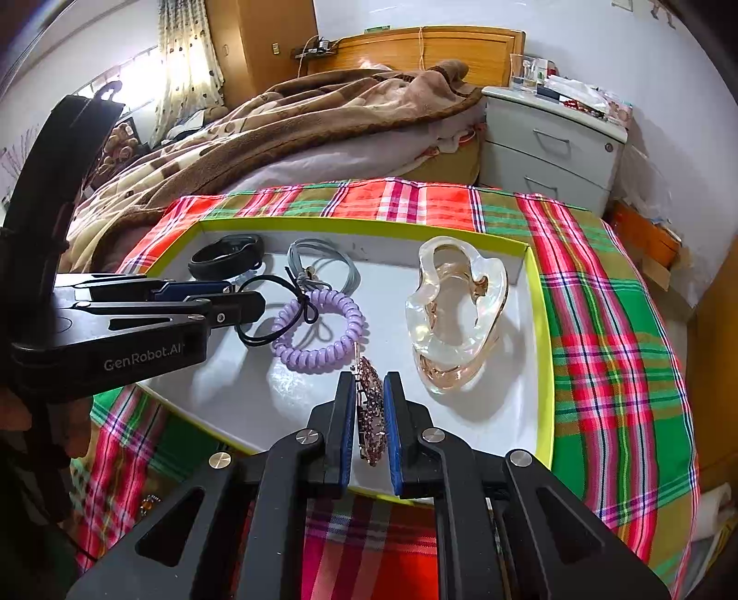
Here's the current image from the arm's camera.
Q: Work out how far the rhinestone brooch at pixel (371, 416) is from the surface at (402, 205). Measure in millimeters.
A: 193 mm
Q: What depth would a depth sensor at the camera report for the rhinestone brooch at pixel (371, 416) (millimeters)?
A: 106 mm
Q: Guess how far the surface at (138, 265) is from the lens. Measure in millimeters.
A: 242 mm
